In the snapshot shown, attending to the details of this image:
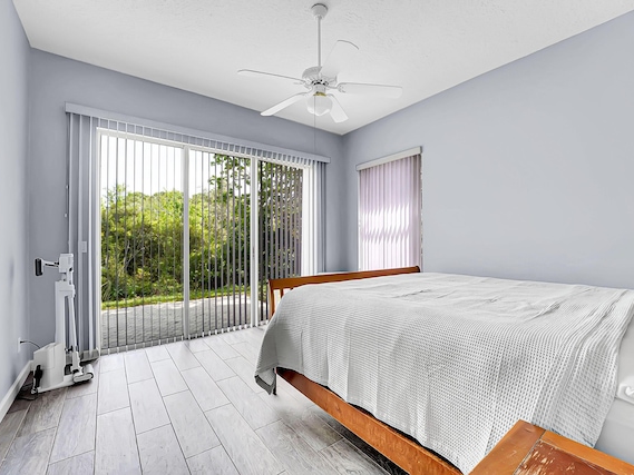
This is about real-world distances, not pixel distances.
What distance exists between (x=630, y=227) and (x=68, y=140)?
14.8 feet

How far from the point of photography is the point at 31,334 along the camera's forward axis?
2623mm

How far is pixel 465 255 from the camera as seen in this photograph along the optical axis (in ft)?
10.6

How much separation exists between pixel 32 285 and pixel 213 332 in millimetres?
1619

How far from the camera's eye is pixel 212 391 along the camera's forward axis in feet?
7.25

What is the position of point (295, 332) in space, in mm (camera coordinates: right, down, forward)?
(-122, 552, 1839)

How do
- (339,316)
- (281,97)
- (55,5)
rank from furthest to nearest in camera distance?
1. (281,97)
2. (55,5)
3. (339,316)

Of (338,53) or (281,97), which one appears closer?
(338,53)

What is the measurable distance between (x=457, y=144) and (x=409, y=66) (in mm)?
946

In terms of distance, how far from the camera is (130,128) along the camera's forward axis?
309 cm

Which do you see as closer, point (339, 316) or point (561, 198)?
point (339, 316)

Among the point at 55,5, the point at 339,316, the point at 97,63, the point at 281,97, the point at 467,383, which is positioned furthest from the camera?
the point at 281,97

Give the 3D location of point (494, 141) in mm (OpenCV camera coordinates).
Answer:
(1697, -917, 2988)

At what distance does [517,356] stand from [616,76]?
255cm

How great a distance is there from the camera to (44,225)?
2681mm

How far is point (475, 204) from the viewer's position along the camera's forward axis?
315cm

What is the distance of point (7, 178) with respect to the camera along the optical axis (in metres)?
2.11

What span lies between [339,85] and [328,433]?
2.24m

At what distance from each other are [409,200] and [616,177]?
1.88 metres

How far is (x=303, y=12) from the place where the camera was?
222 centimetres

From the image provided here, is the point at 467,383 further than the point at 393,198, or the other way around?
the point at 393,198

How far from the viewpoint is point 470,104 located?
10.4 feet

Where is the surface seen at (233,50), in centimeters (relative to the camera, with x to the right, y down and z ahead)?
(-71, -159, 269)
